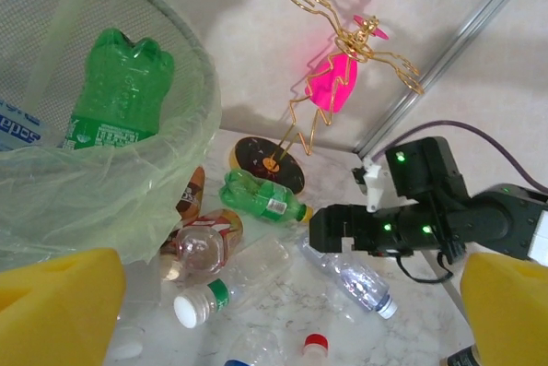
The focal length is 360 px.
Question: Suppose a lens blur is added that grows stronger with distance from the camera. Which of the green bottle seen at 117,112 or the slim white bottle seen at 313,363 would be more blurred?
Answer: The slim white bottle.

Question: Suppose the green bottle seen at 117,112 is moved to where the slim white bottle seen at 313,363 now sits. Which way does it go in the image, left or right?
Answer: Right.

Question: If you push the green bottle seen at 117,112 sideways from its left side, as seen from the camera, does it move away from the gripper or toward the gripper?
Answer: Toward the gripper.

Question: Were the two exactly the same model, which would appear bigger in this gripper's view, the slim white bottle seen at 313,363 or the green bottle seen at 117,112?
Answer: The green bottle.

